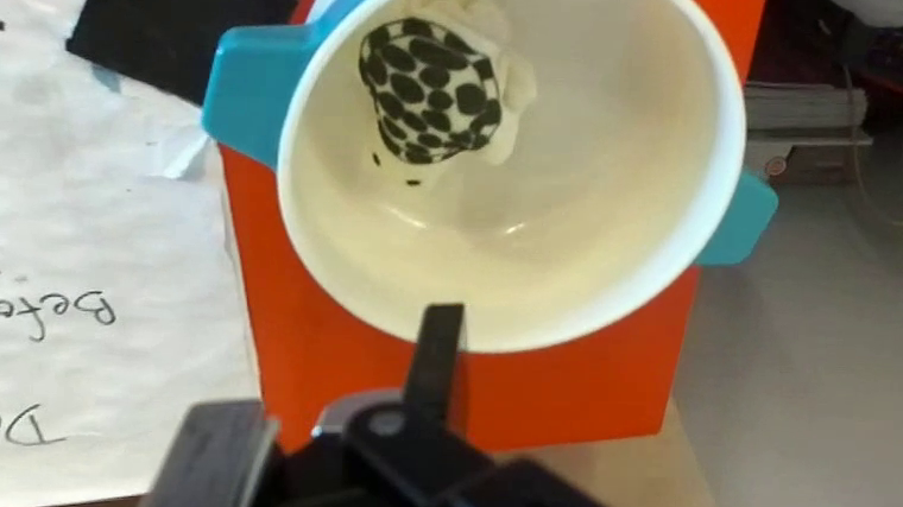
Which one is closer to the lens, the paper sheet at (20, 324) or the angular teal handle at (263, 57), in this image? That's the angular teal handle.
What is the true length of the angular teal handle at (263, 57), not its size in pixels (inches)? 1.3 in end to end.
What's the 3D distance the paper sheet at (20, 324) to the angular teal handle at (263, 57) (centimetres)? Approximately 16.3 cm.
